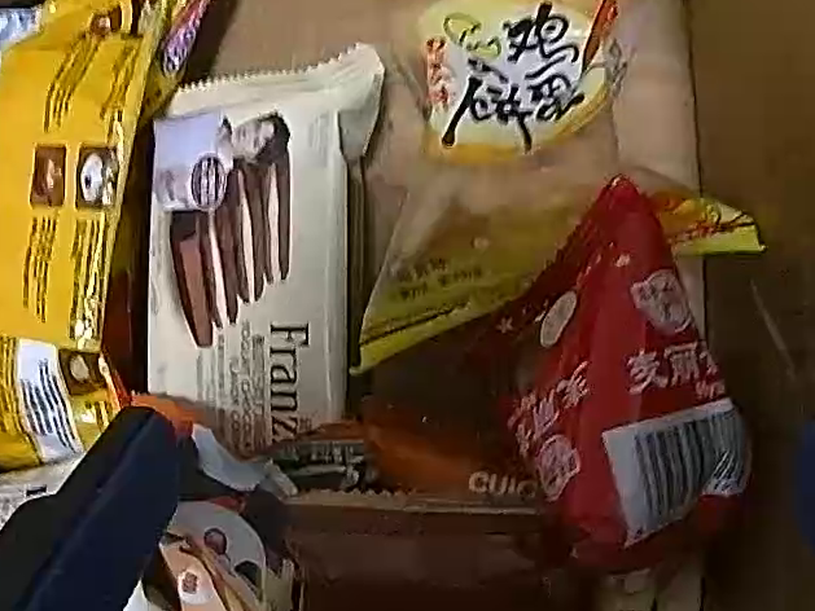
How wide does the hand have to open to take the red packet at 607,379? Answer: 0.038m
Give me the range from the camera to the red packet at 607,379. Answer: 0.126m
